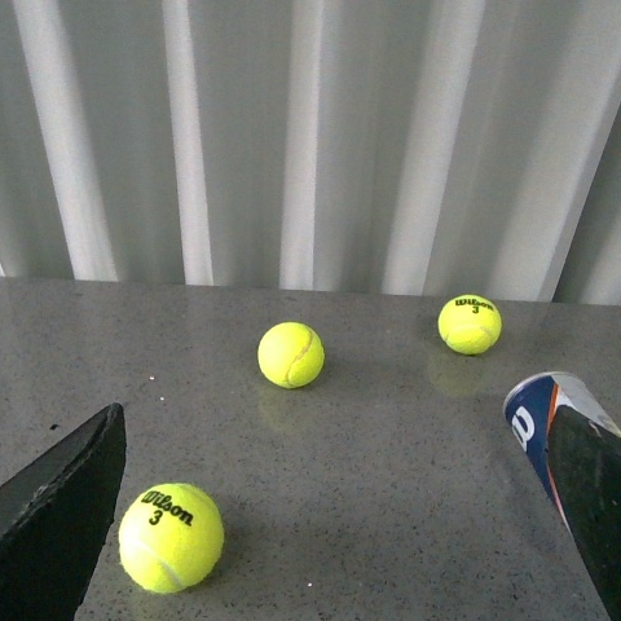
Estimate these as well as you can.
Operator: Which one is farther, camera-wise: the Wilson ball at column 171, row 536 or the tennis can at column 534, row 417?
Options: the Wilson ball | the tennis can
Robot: the tennis can
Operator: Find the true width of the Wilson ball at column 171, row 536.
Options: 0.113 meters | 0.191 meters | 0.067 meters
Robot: 0.067 meters
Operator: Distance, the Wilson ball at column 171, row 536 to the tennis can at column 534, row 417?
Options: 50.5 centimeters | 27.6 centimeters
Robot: 27.6 centimeters
